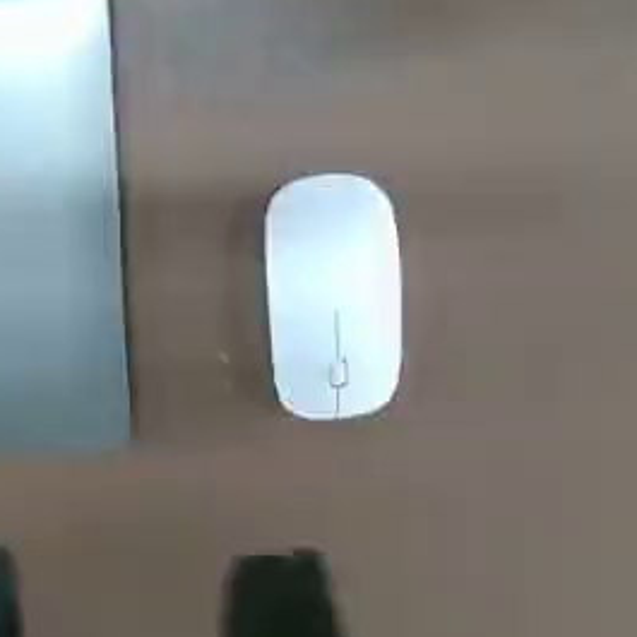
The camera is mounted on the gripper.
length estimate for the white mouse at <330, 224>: 11.0 cm
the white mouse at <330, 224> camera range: 40.2 cm
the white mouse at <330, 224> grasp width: 5.8 cm
